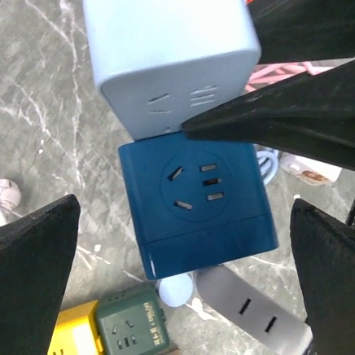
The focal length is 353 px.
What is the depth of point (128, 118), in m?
0.117
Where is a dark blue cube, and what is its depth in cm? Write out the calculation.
Position in the image: (197, 201)
Edges: (131, 214), (262, 182)
Size in the image = sqrt((262 - 131)^2 + (214 - 182)^2) = 135 px
Real size ≈ 5.7 cm
Distance = focal length * real size / size in the image = 353 * 5.7 / 135 = 14.9 cm
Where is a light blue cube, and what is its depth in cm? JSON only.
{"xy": [168, 45], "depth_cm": 8.3}
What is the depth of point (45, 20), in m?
0.406
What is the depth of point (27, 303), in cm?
10.2
